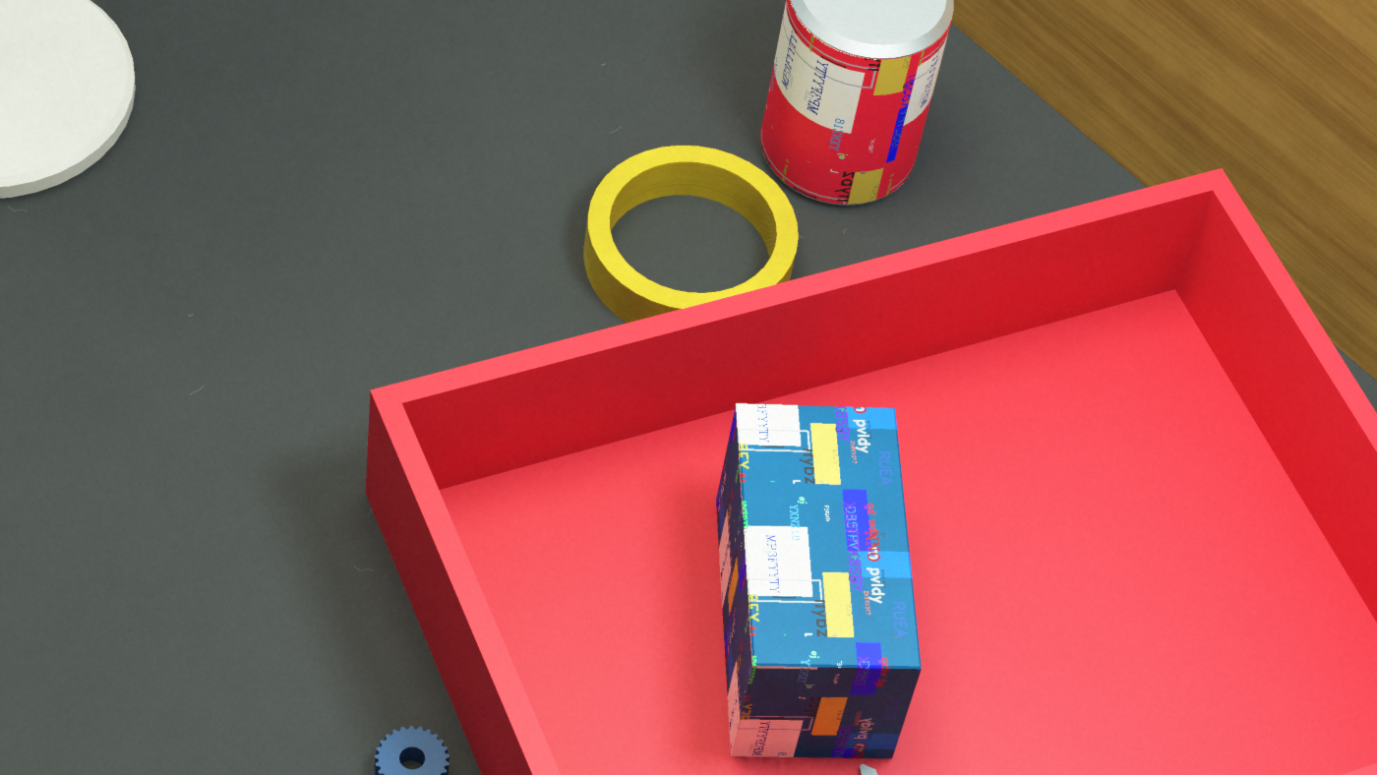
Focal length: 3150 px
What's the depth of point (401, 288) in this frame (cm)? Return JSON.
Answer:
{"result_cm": 141}
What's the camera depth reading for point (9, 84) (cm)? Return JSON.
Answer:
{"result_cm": 144}
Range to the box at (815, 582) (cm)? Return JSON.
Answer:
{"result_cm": 125}
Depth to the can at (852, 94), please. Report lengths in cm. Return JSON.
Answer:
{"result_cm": 140}
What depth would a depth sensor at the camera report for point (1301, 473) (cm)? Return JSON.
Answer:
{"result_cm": 139}
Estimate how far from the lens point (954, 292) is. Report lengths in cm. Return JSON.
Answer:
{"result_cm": 138}
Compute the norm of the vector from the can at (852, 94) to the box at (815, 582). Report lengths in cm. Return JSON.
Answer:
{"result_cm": 26}
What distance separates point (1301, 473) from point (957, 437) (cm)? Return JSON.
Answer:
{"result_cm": 15}
